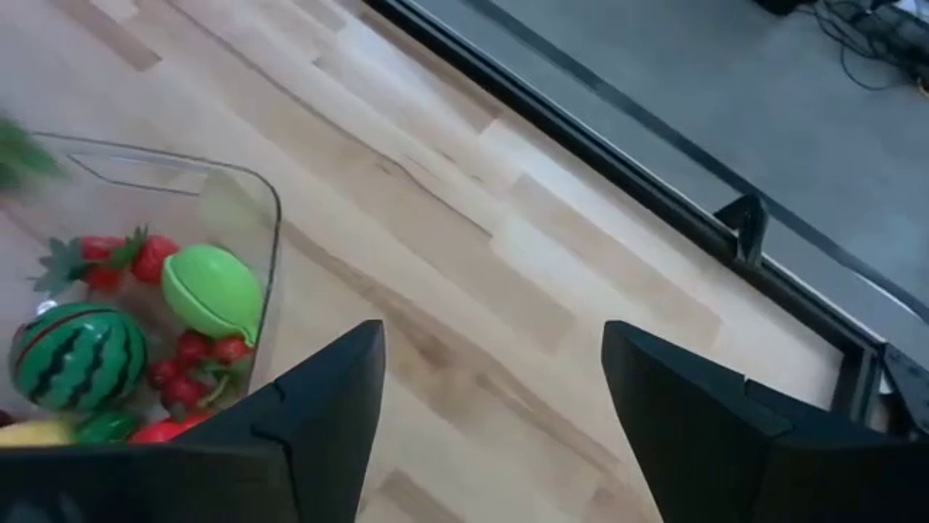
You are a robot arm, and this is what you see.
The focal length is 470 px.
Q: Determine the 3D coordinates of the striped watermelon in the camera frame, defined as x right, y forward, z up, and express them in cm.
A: (-20.6, 25.1, -4.7)
